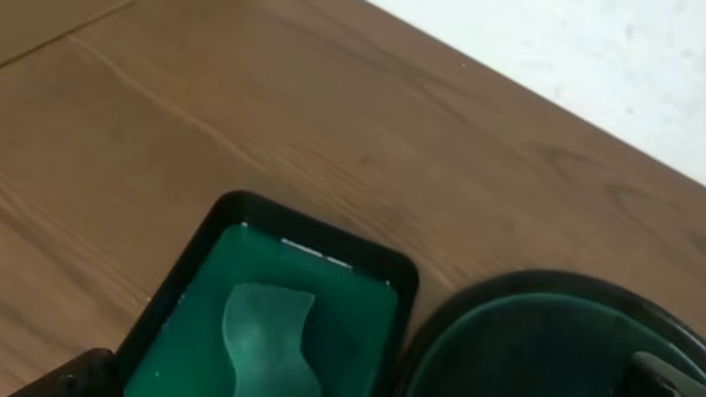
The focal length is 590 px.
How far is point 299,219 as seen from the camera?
1.754ft

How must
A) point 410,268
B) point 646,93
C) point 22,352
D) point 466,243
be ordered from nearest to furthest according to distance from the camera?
point 22,352 → point 410,268 → point 466,243 → point 646,93

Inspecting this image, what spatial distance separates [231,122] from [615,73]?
46.0 cm

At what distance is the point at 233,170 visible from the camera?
0.59m

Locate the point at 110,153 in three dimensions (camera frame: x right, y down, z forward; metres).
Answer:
(-0.234, -0.043, 0.573)

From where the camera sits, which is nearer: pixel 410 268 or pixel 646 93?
pixel 410 268

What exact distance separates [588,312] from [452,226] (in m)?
0.15

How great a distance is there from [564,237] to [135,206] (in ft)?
1.43

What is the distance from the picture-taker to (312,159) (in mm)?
628

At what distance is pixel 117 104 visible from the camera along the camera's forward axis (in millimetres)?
616

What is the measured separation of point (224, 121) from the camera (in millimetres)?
634

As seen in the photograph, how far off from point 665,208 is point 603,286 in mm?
185

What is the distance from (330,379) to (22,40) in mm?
478

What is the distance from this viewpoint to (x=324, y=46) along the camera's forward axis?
2.467ft

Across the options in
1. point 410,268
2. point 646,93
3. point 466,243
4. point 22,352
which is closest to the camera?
point 22,352

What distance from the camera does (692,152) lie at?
714 millimetres

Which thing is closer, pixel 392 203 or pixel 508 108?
pixel 392 203

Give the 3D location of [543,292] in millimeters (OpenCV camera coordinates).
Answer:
(185, 91, 573)

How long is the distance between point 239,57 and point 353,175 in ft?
0.70

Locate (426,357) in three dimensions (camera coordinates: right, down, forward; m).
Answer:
(0.063, 0.135, 0.506)

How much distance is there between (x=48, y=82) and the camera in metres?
0.61

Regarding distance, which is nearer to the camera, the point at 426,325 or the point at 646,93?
the point at 426,325

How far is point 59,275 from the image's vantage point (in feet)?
1.60
